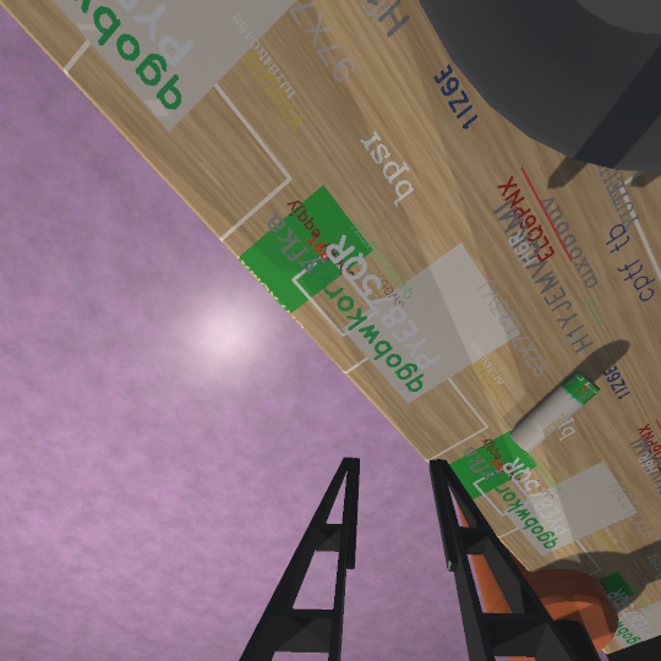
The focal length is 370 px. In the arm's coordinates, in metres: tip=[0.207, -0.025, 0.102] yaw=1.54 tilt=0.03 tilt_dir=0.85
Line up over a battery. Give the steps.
Battery: at (553, 411)
Going straight down, the gripper lands at: (385, 370)
Offset right in the image ≈ 0.088 m
Offset up in the image ≈ -0.017 m
Image right, in the arm's axes = (cos(yaw), sin(yaw)) = (cos(1.54), sin(1.54)) = (0.031, 1.000)
Image up, in the arm's axes = (-sin(yaw), cos(yaw)) = (-1.000, 0.031)
Move = offset right · image right + offset up · image up = 0.088 · (0.031, 1.000) + (-0.017) · (-1.000, 0.031) = (0.020, 0.087) m
New position = tip + move = (0.207, -0.025) + (0.020, 0.087) = (0.227, 0.062) m
Length of the move = √(0.020² + 0.087²) = 0.089 m
Already lined up (within 0.02 m)? 0.089 ≥ 0.02, so no
